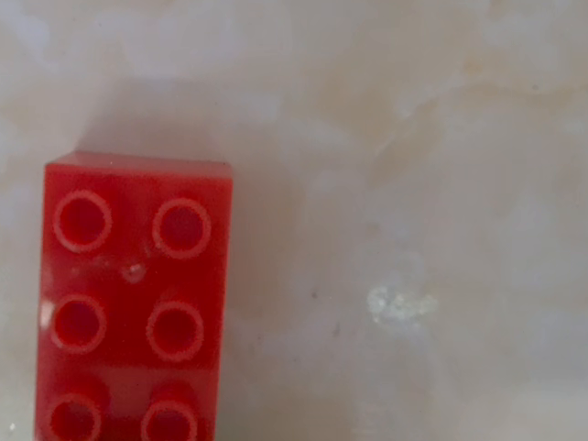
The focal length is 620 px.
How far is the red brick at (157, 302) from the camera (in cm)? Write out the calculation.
True size ~ 3.1 cm
Edges: (40, 297), (224, 306)
Size in pixels = sqrt((224 - 40)**2 + (306 - 297)**2) = 184 px
Depth = focal length * true size / size in pixels = 620 * 3.1 / 184 = 10.4 cm
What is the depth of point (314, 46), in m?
0.121
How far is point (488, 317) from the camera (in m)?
0.126
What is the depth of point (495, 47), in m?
0.121
